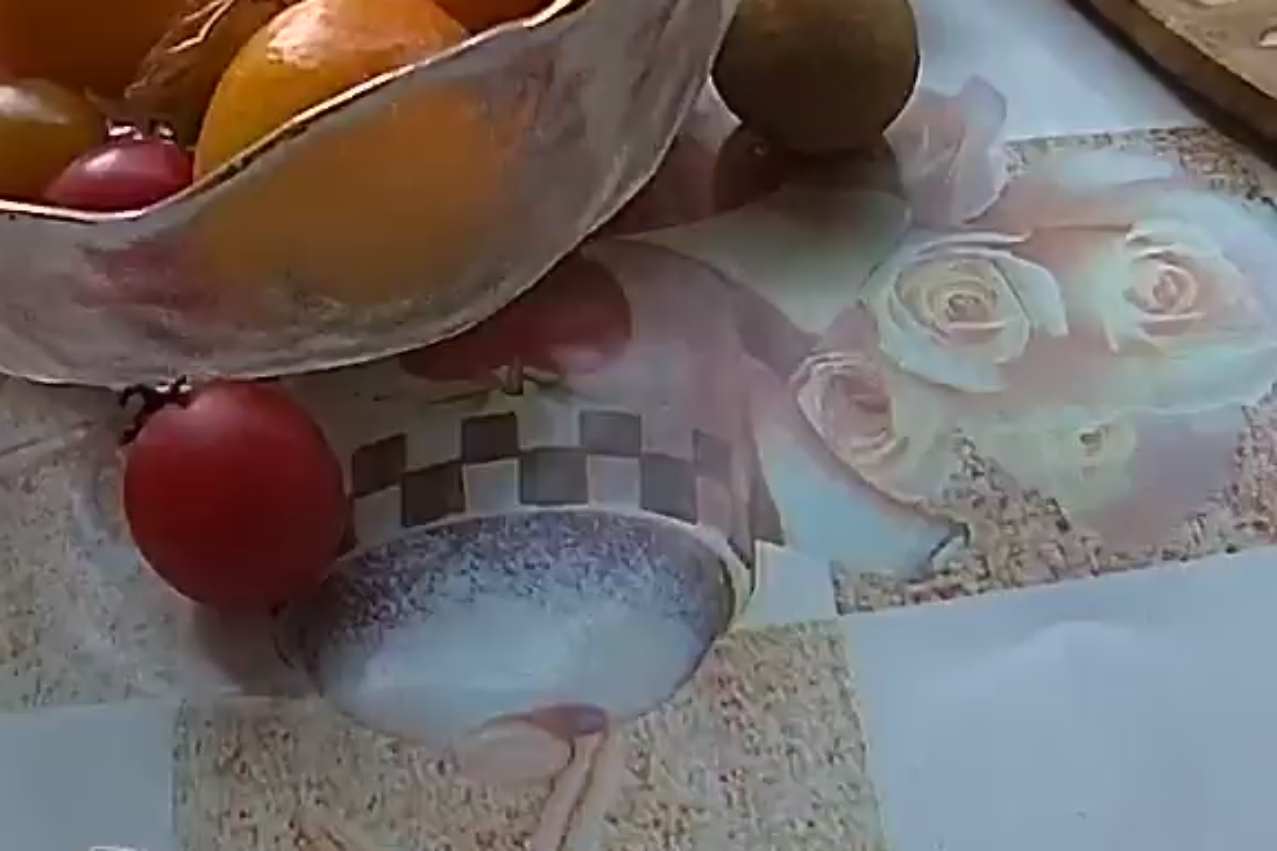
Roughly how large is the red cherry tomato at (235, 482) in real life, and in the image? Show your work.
Actual size: about 2.1 cm
Edges: (235, 382), (235, 608)
Size in pixels = 608 - 382 = 226 px
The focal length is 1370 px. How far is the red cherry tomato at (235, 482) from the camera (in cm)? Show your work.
Depth = focal length * actual size / size in pixels = 1370 * 2.1 / 226 = 12.7 cm
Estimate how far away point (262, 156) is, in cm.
9.9
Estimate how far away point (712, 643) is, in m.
0.130
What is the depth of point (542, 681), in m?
0.127
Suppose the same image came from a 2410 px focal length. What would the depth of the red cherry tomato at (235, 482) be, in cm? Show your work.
Depth = focal length * actual size / size in pixels = 2410 * 2.1 / 226 = 22.4 cm
